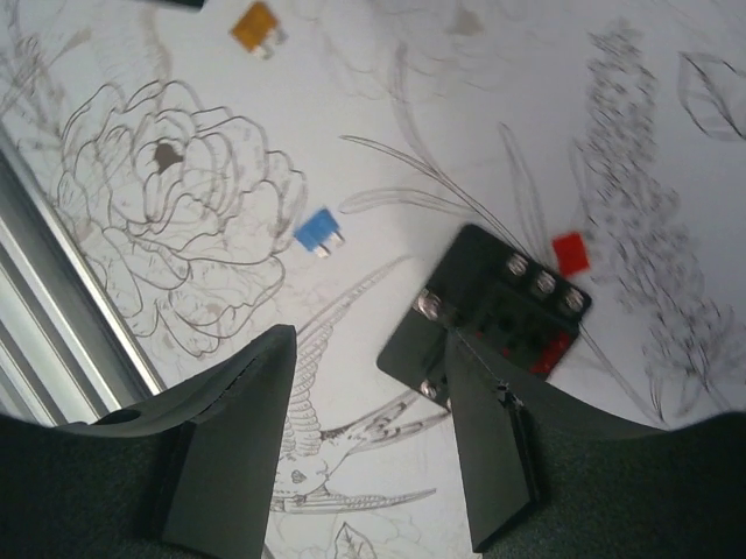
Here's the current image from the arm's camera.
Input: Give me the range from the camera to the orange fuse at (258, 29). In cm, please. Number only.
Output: 20.7
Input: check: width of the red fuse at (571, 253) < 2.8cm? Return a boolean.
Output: True
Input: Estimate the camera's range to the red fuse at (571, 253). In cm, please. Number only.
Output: 20.8
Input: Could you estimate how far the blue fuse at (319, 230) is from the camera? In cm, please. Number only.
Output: 22.4
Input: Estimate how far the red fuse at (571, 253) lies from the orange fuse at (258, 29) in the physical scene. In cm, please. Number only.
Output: 17.6
